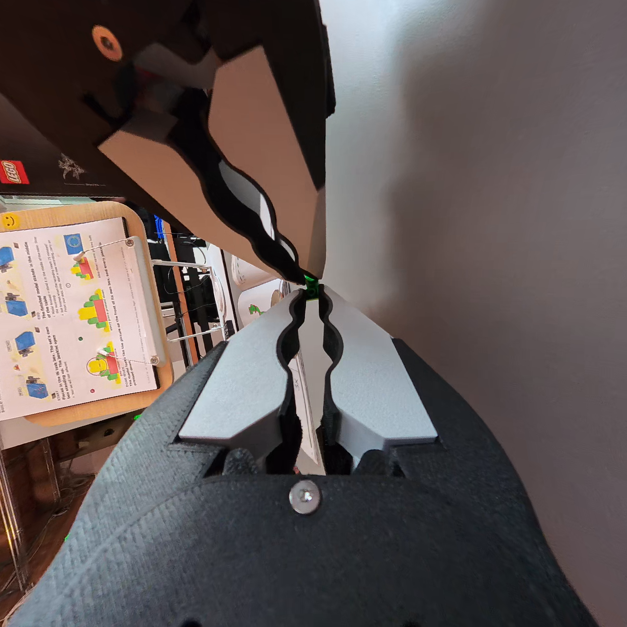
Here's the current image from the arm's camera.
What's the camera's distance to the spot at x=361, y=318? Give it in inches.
4.2 inches.
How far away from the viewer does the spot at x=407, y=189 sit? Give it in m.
0.121 meters.
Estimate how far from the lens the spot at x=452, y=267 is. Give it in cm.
10.9 centimeters.
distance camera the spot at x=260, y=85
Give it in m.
0.070 meters.
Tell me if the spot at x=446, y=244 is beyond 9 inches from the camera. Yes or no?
No.
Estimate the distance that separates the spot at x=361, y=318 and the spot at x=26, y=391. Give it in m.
0.571 meters.
